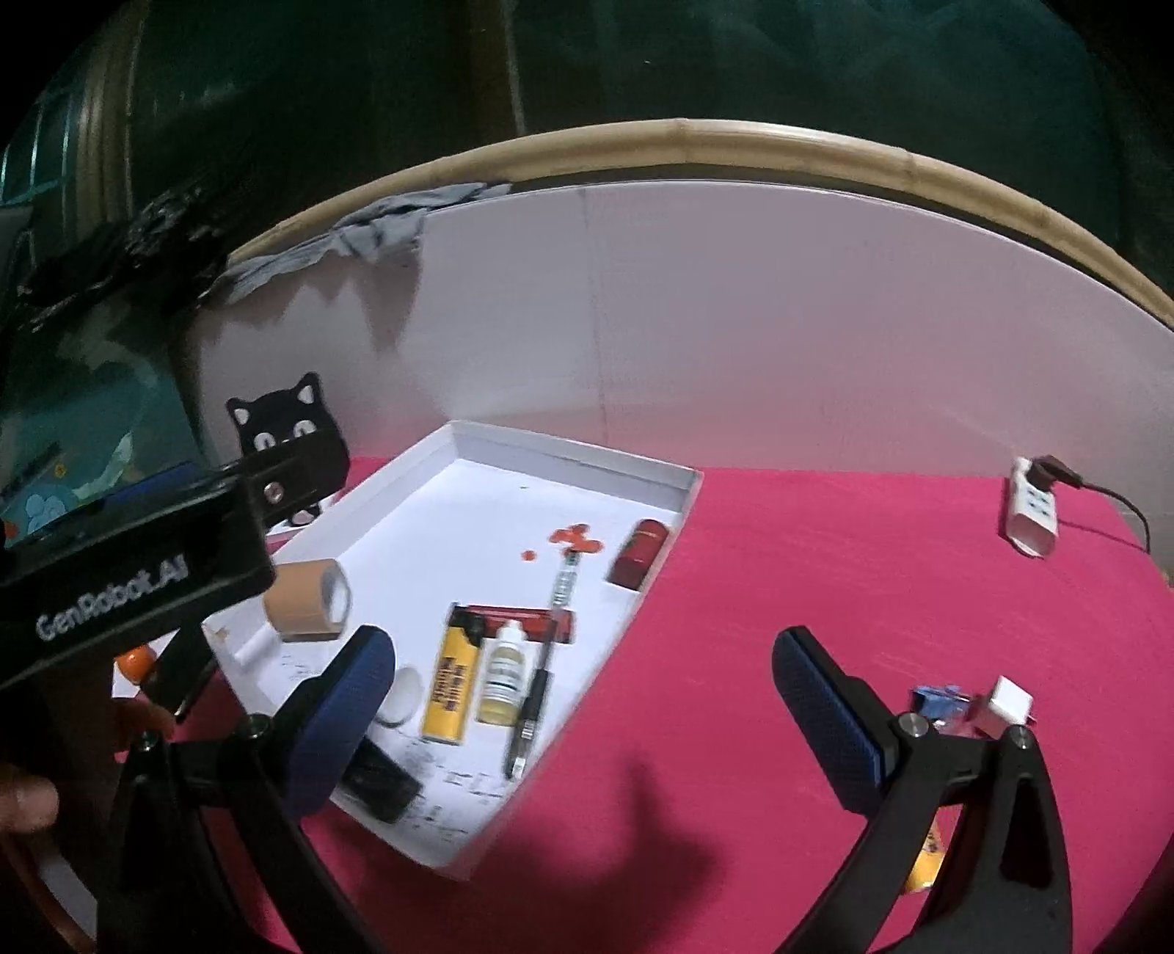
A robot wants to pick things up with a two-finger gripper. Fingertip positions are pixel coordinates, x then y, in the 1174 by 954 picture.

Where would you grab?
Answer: [[429, 669], [572, 676]]

